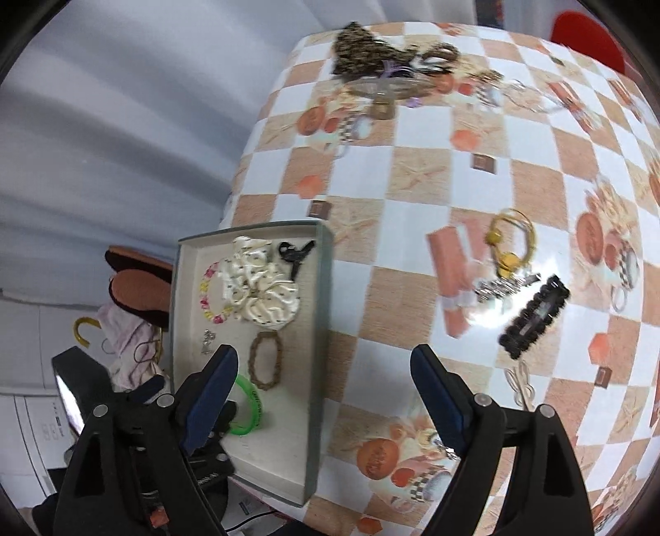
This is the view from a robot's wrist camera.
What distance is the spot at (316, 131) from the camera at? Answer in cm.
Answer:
That's 27.5 centimeters.
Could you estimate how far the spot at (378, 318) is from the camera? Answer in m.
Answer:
It's 0.220 meters away.
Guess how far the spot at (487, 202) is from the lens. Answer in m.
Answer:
Close to 0.189 meters.
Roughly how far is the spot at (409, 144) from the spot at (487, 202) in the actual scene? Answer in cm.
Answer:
I get 10.0 centimeters.
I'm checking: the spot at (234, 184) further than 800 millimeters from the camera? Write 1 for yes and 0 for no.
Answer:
0
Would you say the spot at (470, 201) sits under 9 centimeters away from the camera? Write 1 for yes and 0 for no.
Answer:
0
